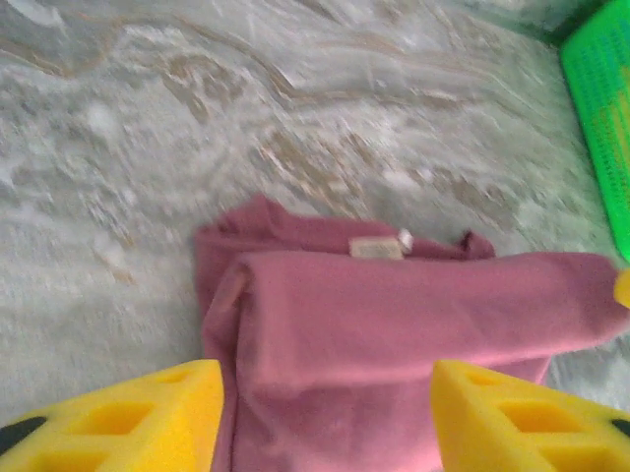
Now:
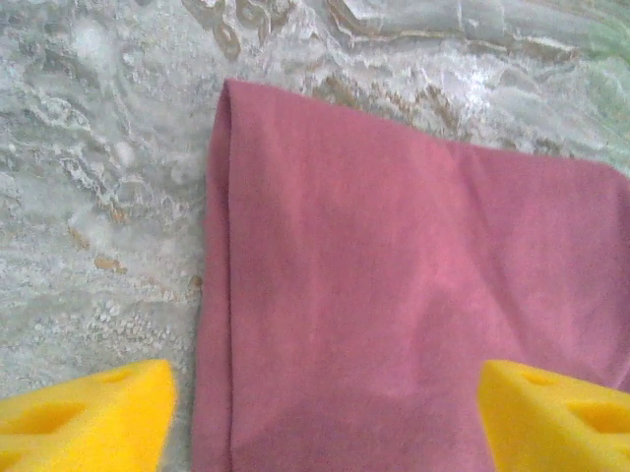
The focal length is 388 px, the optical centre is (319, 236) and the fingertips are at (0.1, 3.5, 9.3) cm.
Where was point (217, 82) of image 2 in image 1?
[193, 140]
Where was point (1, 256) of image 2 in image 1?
[46, 274]
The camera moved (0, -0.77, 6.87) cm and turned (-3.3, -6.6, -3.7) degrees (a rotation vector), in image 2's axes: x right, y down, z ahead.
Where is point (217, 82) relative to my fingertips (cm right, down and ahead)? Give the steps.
Match in image 1: (193, 140)
Lens distortion: small
With the camera's turn undone = (193, 140) rotated by (3.3, 6.6, 3.7) degrees = (246, 113)
Disparity in y = 113 - 82 = 31 px
Pixels from centre = 113 - 236 = -123 px
Depth = (focal length · move down - pixels from centre · move ahead) / disparity = (388 · (-0.77) - (-123) · 6.87) / 31 = (-298.76 - (-845.01)) / 31 = 546.25 / 31 = 17.6 cm
Right of the camera = (x - centre x) · depth / focal length = (217 - 319) · 17.6 / 388 = -4.6 cm
Down from the camera = (y - centre y) · depth / focal length = (82 - 236) · 17.6 / 388 = -7.0 cm
From the fingertips = (right, down, depth) - fingertips = (-4.6, -7.0, 17.6) - (0.1, 3.5, 9.3) = (-4.7, -10.5, 8.3) cm
Between the fingers? no
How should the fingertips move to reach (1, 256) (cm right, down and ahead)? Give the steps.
Match in image 1: (46, 274)
Lens distortion: small
With the camera's turn undone = (46, 274) rotated by (3.3, 6.6, 3.7) degrees = (108, 235)
Disparity in x = 108 - 1 = 107 px
Pixels from centre = 108 - 319 = -211 px
Depth = (focal length · move right - pixels from centre · move ahead) / disparity = (388 · 0 - (-211) · 6.87) / 107 = (0 - (-1449.57)) / 107 = 1449.57 / 107 = 13.5 cm
Right of the camera ≈ -11.2 cm
Down from the camera ≈ 0.7 cm
From the fingertips = (right, down, depth) - fingertips = (-11.2, 0.7, 13.5) - (0.1, 3.5, 9.3) = (-11.3, -2.8, 4.2) cm
Between the fingers? no
